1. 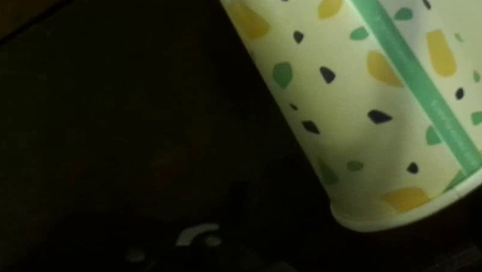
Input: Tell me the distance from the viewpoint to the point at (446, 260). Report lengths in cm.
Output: 25.4
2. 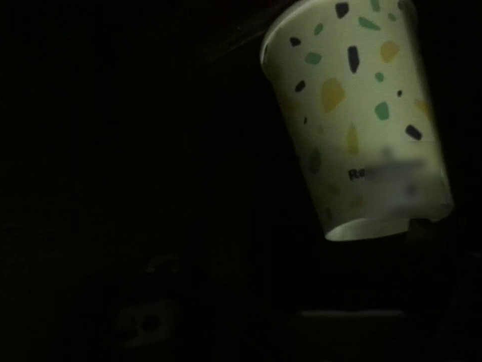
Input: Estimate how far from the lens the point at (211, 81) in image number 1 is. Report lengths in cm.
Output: 22.2
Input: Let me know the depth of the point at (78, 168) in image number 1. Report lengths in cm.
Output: 24.0
